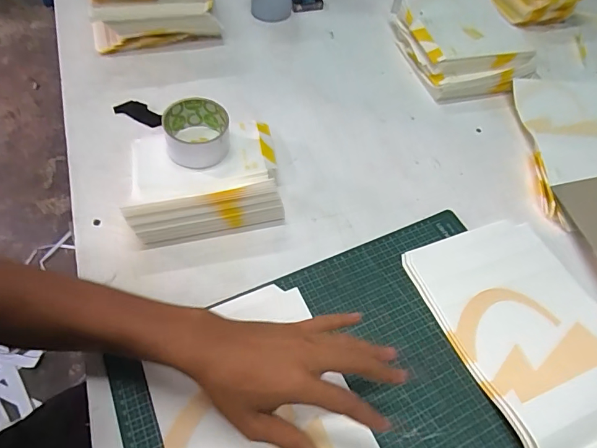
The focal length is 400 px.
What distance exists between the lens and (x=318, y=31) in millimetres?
780

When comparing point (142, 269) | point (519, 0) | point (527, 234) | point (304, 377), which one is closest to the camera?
point (304, 377)

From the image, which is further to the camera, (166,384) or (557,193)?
(557,193)

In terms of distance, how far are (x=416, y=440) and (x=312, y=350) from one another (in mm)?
150

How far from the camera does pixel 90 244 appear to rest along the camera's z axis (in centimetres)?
48.6

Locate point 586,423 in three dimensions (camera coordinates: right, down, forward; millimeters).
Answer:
(267, 185, 380)

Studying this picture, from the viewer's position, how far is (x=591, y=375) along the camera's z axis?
40.5 cm

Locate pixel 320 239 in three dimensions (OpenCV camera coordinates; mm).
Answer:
(26, 19, 502)

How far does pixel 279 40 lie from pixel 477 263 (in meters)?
0.548

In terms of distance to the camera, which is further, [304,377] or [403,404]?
[403,404]

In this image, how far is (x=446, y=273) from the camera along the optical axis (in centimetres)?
47.8

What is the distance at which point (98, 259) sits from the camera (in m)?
0.470

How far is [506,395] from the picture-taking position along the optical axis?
1.285 feet

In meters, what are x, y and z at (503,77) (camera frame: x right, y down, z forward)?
(0.339, -0.243, 0.676)

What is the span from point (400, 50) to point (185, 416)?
71.3cm

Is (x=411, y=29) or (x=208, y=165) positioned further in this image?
(x=411, y=29)

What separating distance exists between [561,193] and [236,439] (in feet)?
1.689

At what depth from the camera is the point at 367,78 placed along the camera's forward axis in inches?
27.61

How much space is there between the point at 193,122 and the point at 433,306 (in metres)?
0.391

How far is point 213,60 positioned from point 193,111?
239 millimetres

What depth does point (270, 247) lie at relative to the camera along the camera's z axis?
0.492 meters

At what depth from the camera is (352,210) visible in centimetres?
52.9

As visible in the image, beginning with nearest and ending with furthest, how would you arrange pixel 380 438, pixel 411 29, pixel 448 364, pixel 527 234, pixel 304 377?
pixel 304 377, pixel 380 438, pixel 448 364, pixel 527 234, pixel 411 29
